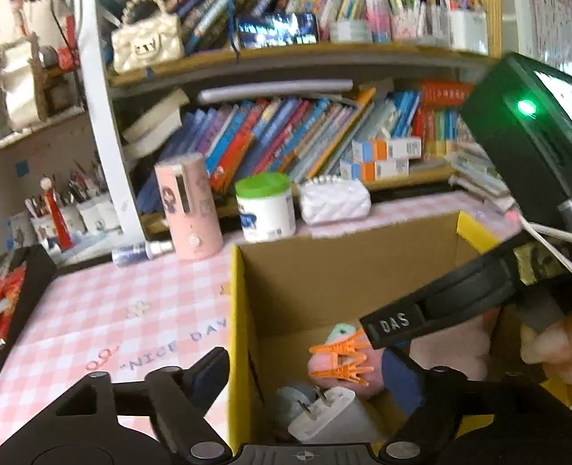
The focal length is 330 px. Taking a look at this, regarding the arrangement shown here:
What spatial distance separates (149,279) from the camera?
0.520m

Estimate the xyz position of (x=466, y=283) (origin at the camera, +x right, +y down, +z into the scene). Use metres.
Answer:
(0.074, 0.020, 0.122)

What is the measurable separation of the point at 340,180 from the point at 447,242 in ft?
1.246

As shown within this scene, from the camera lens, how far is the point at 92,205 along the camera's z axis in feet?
2.335

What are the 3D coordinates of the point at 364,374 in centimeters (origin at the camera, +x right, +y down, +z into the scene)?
(5.7, 10.3, 22.3)

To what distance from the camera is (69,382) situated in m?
0.321

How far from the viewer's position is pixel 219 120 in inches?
25.30

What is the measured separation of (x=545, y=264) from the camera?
0.107 metres

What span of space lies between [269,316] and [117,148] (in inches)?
16.26

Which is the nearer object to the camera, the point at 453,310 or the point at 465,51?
the point at 453,310

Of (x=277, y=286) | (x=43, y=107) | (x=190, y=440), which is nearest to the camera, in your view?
(x=190, y=440)

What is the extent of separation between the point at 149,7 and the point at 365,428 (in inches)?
26.87

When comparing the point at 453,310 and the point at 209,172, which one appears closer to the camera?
the point at 453,310

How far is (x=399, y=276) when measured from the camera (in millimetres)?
334

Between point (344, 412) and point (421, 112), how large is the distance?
2.431ft

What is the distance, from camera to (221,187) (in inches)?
26.52

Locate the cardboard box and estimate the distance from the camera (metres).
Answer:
[341,272], 0.332 metres

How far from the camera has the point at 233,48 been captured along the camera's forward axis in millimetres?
523
